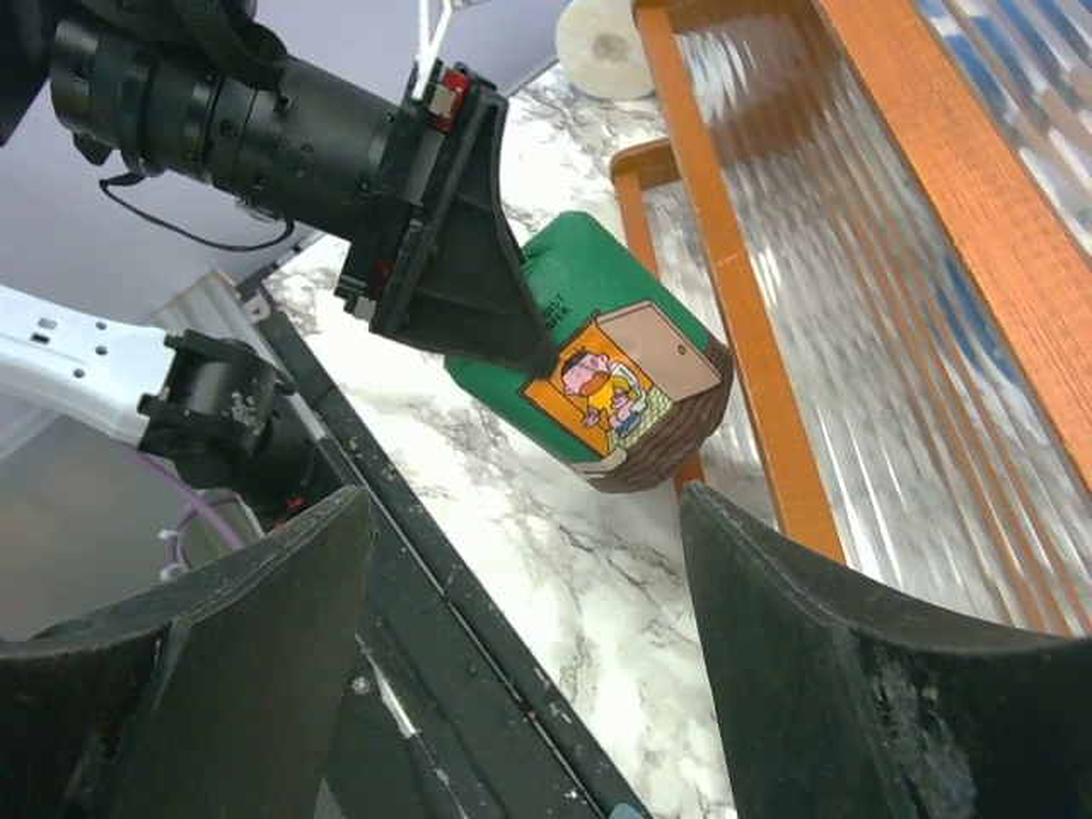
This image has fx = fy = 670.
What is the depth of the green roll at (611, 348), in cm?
31.8
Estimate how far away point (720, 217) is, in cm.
35.3
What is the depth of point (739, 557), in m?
0.102
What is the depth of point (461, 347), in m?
0.280
